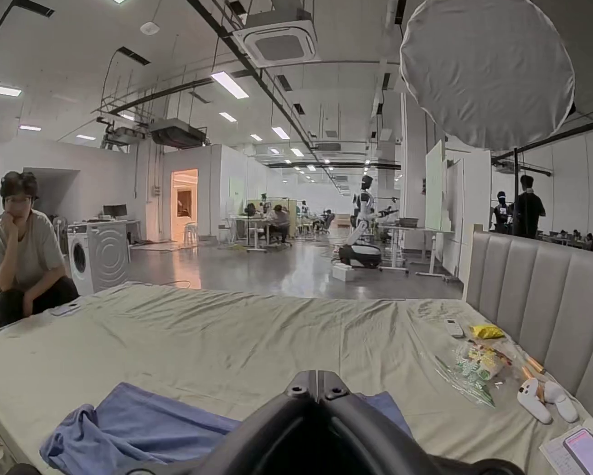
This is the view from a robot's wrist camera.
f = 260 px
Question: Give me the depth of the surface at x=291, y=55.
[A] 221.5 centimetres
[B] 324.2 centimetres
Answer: [B]

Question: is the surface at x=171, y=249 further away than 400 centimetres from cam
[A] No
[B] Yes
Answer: [B]

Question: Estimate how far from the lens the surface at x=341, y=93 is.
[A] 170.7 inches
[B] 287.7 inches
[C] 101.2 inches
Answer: [B]

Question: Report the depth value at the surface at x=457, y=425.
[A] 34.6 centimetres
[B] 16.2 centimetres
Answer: [A]

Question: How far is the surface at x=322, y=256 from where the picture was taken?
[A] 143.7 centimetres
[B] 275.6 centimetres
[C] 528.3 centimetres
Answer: [C]

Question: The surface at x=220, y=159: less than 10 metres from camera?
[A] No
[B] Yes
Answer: [B]

